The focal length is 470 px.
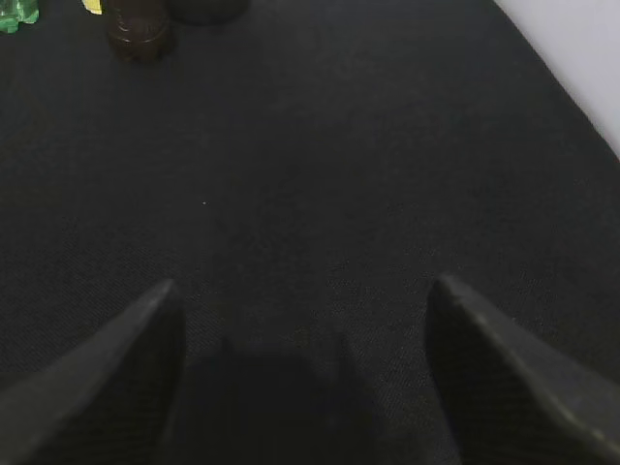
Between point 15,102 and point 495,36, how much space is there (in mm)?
380

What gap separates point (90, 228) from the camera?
28.3cm

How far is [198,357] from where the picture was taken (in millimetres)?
244

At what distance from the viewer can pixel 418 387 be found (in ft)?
0.785

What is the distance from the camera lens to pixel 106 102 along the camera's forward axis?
34.4cm

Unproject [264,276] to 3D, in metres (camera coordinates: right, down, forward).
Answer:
(-0.027, 0.035, 0.271)

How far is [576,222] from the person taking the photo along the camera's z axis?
0.303 metres

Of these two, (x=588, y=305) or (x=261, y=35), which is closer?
(x=588, y=305)

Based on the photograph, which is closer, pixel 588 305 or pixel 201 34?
pixel 588 305

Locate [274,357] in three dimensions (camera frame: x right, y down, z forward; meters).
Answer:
(-0.019, 0.074, 0.246)

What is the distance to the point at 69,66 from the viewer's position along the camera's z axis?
0.364 meters

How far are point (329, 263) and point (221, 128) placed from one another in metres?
0.129

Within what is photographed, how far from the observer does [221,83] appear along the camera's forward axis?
359 millimetres

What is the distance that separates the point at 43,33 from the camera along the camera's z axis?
0.385 meters

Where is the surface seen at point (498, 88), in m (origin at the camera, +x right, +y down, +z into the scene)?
(0.144, -0.098, 0.370)

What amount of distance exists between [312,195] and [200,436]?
0.495ft

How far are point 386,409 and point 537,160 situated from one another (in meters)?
0.203

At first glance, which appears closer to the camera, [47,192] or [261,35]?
[47,192]

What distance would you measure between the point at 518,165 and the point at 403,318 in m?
0.144

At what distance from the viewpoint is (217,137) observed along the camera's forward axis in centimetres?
32.9
